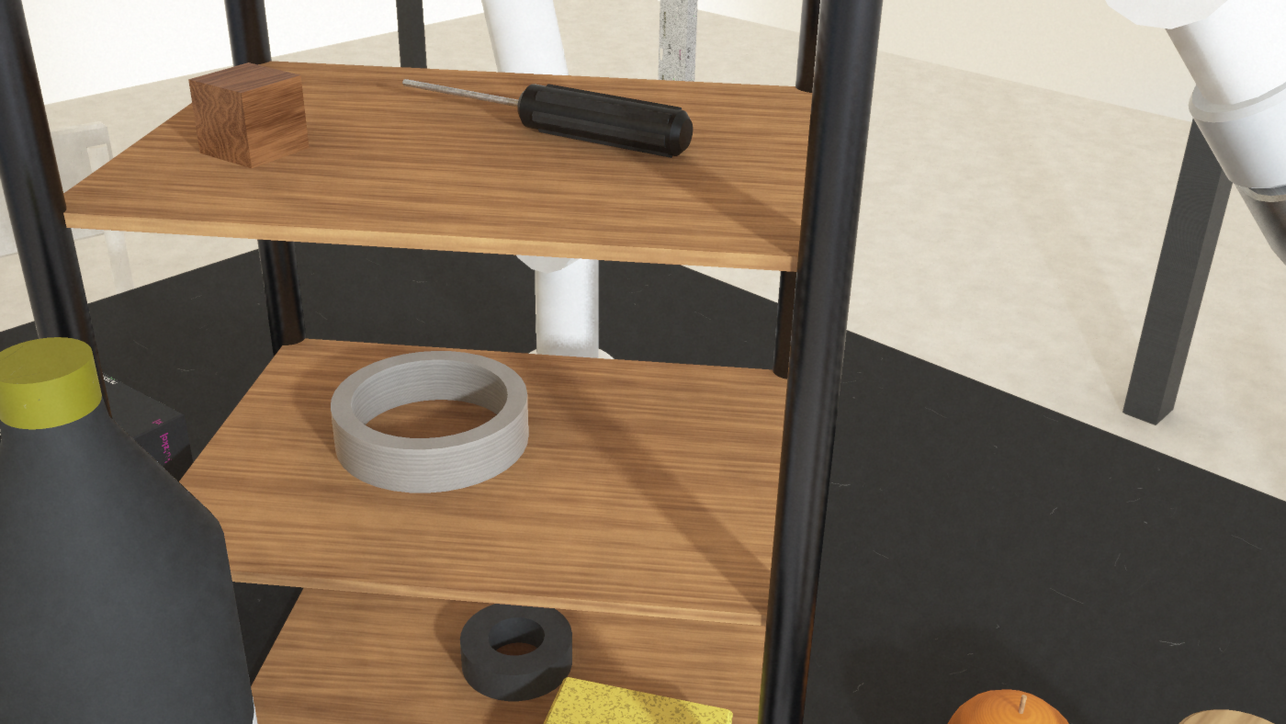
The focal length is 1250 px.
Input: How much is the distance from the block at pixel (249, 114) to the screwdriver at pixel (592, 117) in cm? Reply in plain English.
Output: It comes to 13.8 centimeters.
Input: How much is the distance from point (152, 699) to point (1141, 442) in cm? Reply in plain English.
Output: It comes to 263.2 centimeters.
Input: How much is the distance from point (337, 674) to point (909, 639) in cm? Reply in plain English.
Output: It comes to 33.5 centimeters.
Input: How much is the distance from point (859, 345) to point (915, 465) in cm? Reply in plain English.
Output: It comes to 18.7 centimeters.
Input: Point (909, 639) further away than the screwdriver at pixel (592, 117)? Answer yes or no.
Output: Yes
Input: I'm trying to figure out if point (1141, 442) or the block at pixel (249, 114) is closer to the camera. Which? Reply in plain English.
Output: That's the block at pixel (249, 114).
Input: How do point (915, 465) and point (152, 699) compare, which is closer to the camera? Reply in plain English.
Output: Point (152, 699) is closer to the camera.
